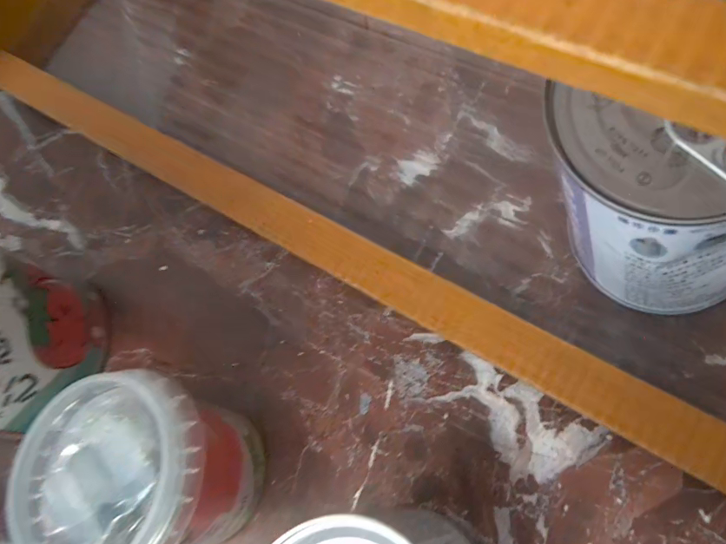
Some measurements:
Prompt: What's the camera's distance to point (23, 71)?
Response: 39 cm.

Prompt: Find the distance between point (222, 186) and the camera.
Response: 30 cm.

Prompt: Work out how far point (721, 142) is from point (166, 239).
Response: 28 cm.

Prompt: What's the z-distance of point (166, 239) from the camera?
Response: 34 cm.

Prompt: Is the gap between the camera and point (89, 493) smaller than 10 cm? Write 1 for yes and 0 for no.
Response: 0

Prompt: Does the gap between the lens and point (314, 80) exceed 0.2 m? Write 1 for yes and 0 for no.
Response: 1

